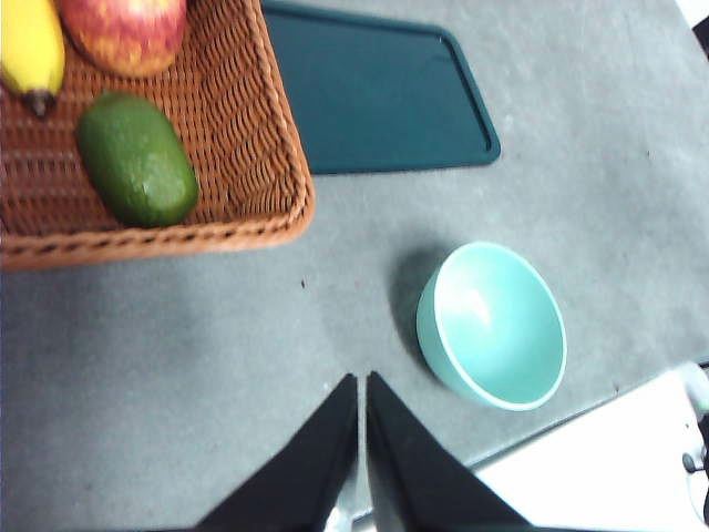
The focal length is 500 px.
Question: Please estimate how far the dark teal flat tray near (377, 93) lies from the brown woven wicker basket near (267, 166).
(A) 7 inches
(B) 11 inches
(C) 26 inches
(D) 17 inches
Answer: (A) 7 inches

Question: What's the camera's distance to point (21, 466)?
(A) 6 inches
(B) 10 inches
Answer: (B) 10 inches

Question: What's the distance from my viewpoint to the brown woven wicker basket near (267, 166)?
(A) 13 inches
(B) 27 inches
(C) 6 inches
(D) 3 inches
Answer: (A) 13 inches

